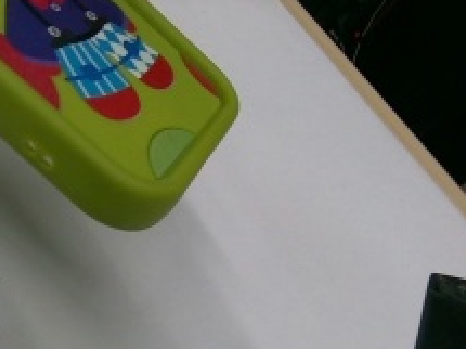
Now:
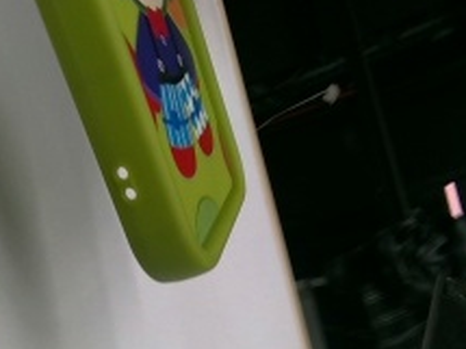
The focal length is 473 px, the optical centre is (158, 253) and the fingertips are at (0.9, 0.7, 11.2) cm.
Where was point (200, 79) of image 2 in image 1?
[136, 20]
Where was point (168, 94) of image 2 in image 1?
[73, 52]
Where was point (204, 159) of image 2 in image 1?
[157, 93]
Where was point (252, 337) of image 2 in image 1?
[397, 249]
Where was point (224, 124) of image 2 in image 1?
[188, 49]
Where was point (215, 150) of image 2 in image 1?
[179, 79]
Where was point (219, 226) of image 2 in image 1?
[193, 150]
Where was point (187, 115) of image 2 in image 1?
[114, 62]
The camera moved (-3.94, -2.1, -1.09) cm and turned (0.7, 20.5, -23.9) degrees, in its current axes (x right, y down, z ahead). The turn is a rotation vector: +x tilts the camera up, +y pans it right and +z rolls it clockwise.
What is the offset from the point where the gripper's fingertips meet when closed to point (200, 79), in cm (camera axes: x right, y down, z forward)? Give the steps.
Same point in image 1: (136, 20)
Lens distortion: small
Without the rotation = (136, 20) rotated by (-0.7, -20.5, 23.9) degrees = (66, -7)
Parallax in x = 66 - 200 = -134 px
Pixels from centre = 66 - 158 = -92 px
Depth = (focal length × move right - pixels from centre × move ahead) / parallax = (473 × (-3.94) - (-92) × (-1.09)) / (-134) = (-1863.62 - 100.28) / (-134) = -1963.9 / (-134) = 14.7 cm
Right of the camera = (x - centre x) × depth / focal length = (200 - 158) × 14.7 / 473 = 1.3 cm
Down from the camera = (y - centre y) × depth / focal length = (79 - 253) × 14.7 / 473 = -5.4 cm
Offset = (right, down, depth) - fingertips = (1.3, -5.4, 14.7) - (0.9, 0.7, 11.2) = (0.4, -6.1, 3.5) cm
Between the fingers? no
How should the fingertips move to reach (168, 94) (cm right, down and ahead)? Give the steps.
Same point in image 1: (73, 52)
Lens distortion: small
Without the rotation = (73, 52) rotated by (-0.7, -20.5, 23.9) degrees = (-12, -17)
Parallax in x = -12 - 168 = -180 px
Pixels from centre = -12 - 158 = -170 px
Depth = (focal length × move right - pixels from centre × move ahead) / parallax = (473 × (-3.94) - (-170) × (-1.09)) / (-180) = (-1863.62 - 185.3) / (-180) = -2048.92 / (-180) = 11.4 cm
Right of the camera = (x - centre x) × depth / focal length = (168 - 158) × 11.4 / 473 = 0.2 cm
Down from the camera = (y - centre y) × depth / focal length = (94 - 253) × 11.4 / 473 = -3.8 cm
Offset = (right, down, depth) - fingertips = (0.2, -3.8, 11.4) - (0.9, 0.7, 11.2) = (-0.7, -4.5, 0.2) cm
Between the fingers? no
